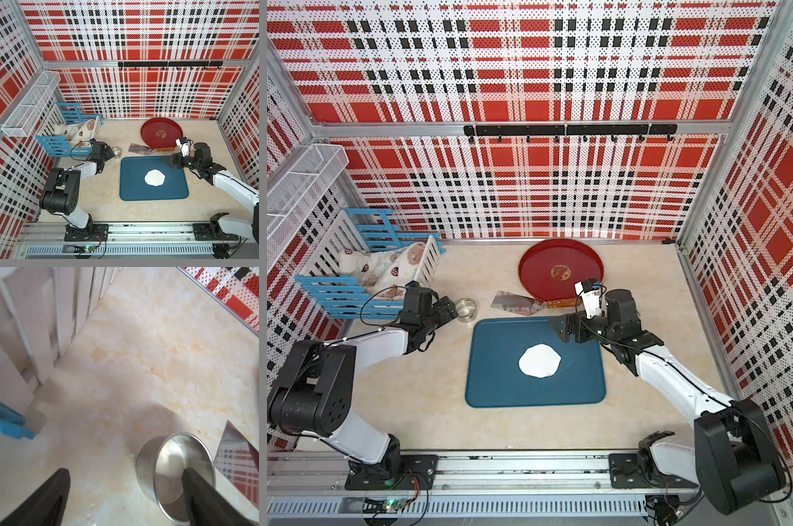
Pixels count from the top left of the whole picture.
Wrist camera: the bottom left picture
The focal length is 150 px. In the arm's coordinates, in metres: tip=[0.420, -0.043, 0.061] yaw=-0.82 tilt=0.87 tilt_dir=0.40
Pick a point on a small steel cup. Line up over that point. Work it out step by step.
Small steel cup: at (148, 468)
Going straight down, the gripper lands at: (104, 468)
Offset right in the picture ≈ 0.033 m
Offset up in the picture ≈ 0.000 m
Picture right, in the arm's axes = (cos(yaw), sin(yaw)) = (cos(-0.82), sin(-0.82)) = (0.682, -0.731)
Picture up, in the arm's axes = (-sin(yaw), cos(yaw)) = (0.731, 0.682)
Move = offset right × picture right + offset up × picture up = 0.033 × (0.682, -0.731) + 0.000 × (0.731, 0.682) = (0.023, -0.024) m
Target = tip + move = (0.420, -0.043) + (0.023, -0.024) = (0.443, -0.067) m
Length of the move = √(0.023² + (-0.024)²) = 0.033 m
Lined up before moving (within 0.02 m)? 0.033 ≥ 0.02, so no
